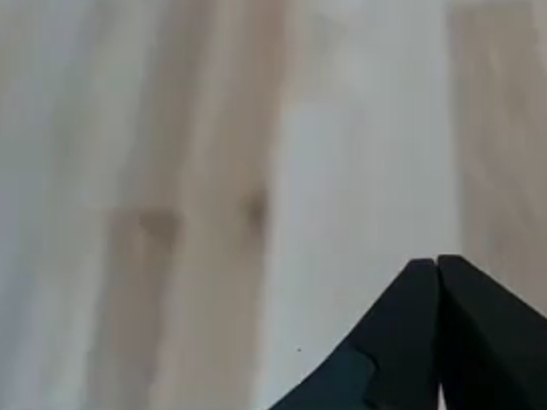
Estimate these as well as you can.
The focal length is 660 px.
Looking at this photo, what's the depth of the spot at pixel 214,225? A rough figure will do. I'd estimate 31 cm.
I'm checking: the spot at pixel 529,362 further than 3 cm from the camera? Yes.
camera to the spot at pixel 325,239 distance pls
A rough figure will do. Around 29 cm.
